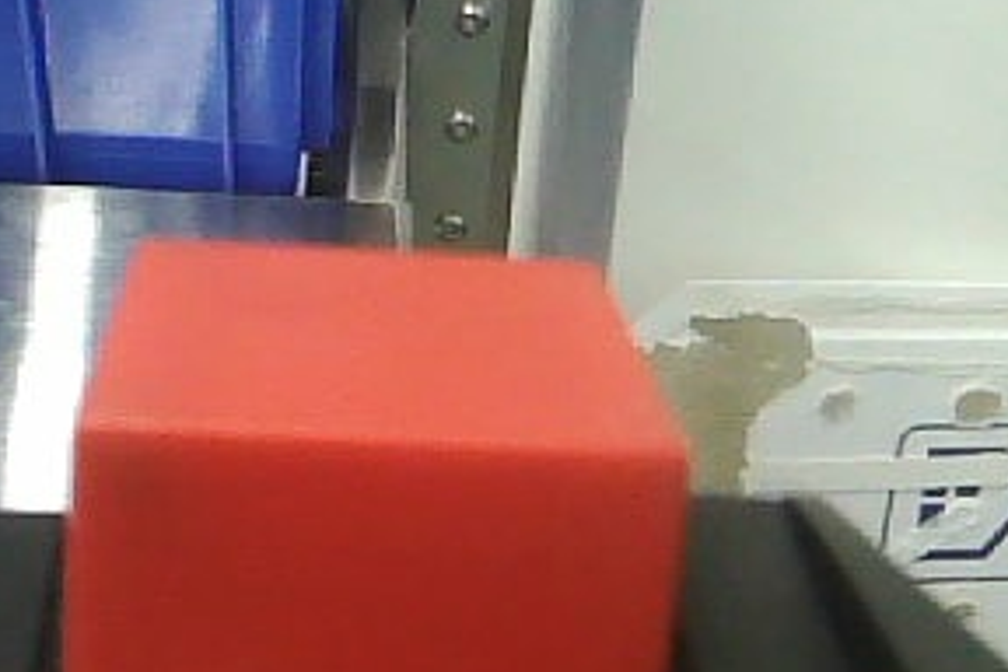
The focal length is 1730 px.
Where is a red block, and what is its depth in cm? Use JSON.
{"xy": [376, 523], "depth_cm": 9.2}
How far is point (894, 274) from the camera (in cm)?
83.4
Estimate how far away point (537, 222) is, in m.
0.889
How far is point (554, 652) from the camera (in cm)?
9.3
